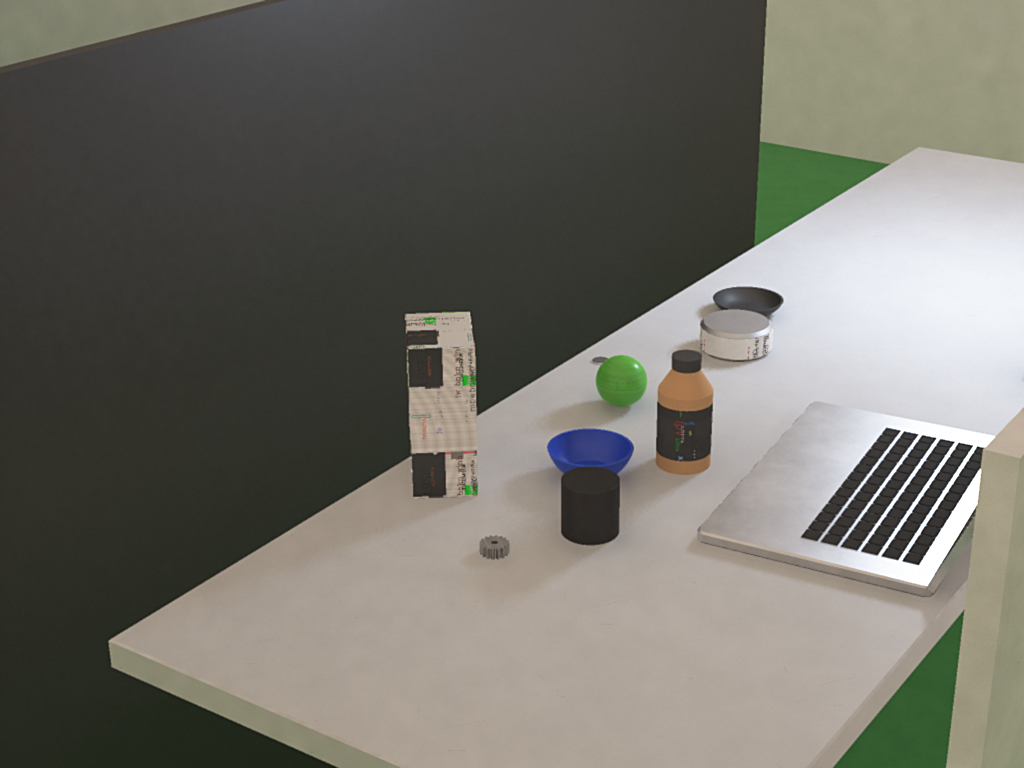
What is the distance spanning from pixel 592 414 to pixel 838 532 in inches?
14.22

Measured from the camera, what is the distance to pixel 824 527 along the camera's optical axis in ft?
5.17

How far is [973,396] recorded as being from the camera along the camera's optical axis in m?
1.87

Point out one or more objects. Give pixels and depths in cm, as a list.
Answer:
- box [442, 405]: 162.3 cm
- cylinder [590, 505]: 155.8 cm

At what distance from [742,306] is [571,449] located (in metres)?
0.48

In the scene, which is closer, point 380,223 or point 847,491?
point 847,491

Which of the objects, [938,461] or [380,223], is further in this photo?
[380,223]

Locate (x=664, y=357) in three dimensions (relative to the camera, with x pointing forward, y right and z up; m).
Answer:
(1.980, 0.178, 0.031)

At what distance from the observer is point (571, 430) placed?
173.3 centimetres

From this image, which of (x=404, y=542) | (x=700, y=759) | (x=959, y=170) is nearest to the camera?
(x=700, y=759)

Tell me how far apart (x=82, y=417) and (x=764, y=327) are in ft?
2.54

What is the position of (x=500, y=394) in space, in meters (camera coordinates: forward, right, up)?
(2.425, -0.016, -0.015)

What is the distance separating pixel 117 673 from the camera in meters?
1.89

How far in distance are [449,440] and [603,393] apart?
0.26 m

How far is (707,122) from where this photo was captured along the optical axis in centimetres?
276.6

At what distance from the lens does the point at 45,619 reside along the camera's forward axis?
5.827ft

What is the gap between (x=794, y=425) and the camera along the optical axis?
1.78 metres

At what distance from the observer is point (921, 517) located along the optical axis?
159.2cm
